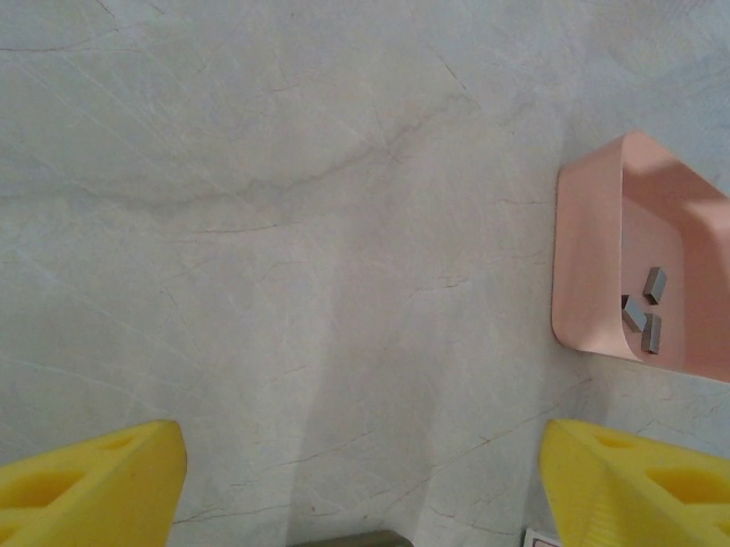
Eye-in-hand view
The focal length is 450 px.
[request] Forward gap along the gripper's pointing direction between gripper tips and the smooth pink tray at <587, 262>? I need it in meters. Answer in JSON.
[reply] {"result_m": 0.154}
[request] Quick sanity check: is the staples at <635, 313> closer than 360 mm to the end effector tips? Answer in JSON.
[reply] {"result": true}
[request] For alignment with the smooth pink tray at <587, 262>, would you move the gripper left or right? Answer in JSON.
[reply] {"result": "right"}
